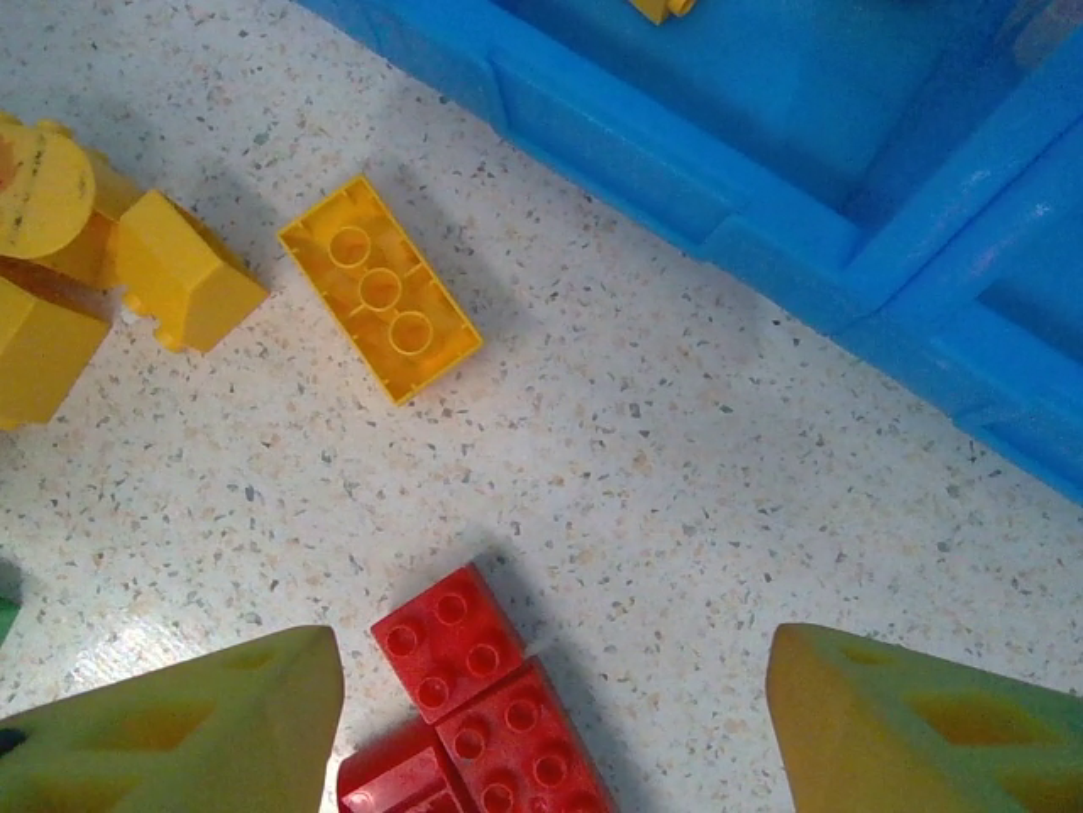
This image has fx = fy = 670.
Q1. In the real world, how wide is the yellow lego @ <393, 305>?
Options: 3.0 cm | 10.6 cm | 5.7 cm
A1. 3.0 cm

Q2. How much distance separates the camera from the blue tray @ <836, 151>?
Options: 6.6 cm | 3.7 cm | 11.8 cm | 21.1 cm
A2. 21.1 cm

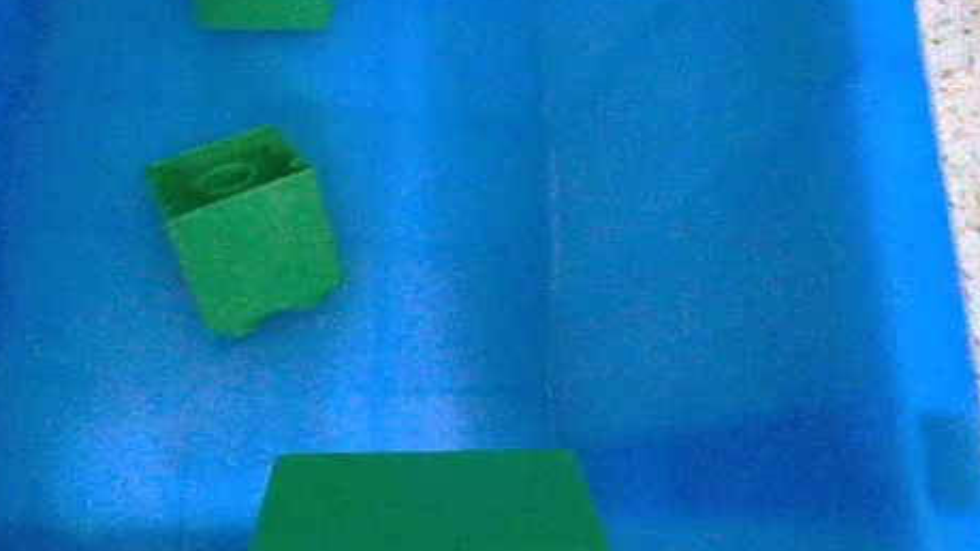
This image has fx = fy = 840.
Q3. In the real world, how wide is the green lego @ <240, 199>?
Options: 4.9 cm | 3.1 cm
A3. 3.1 cm

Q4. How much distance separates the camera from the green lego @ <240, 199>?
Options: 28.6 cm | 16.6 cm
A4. 16.6 cm

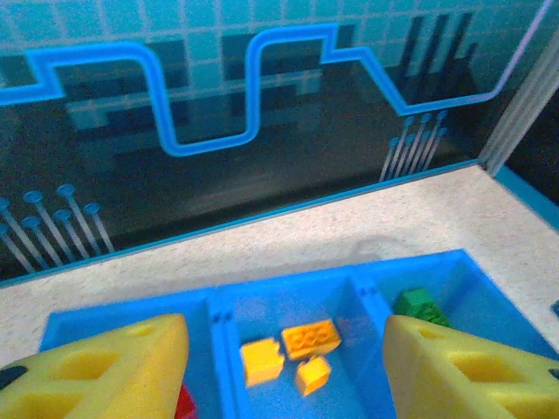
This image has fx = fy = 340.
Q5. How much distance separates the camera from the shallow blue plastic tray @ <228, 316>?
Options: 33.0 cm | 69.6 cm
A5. 33.0 cm

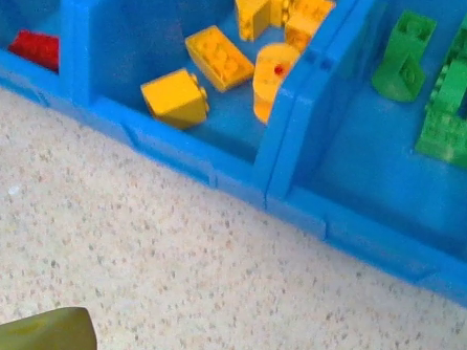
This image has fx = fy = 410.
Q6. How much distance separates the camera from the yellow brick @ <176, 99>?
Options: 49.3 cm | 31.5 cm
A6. 31.5 cm

